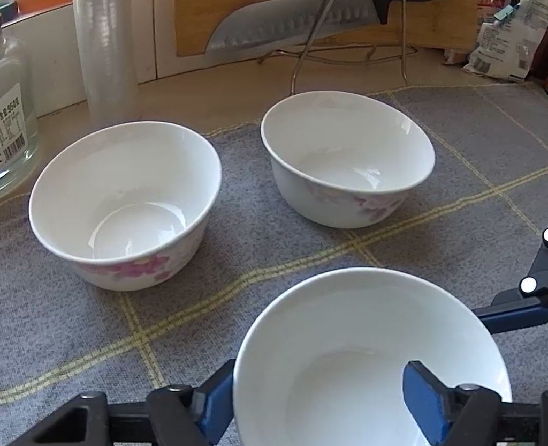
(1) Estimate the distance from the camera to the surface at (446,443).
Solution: 6 centimeters
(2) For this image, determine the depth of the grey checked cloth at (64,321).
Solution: 20 centimeters
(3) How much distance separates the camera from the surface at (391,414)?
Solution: 15 centimeters
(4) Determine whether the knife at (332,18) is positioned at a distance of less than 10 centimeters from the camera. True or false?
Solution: false
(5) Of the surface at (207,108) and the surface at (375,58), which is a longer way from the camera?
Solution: the surface at (375,58)
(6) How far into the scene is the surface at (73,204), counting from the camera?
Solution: 22 centimeters
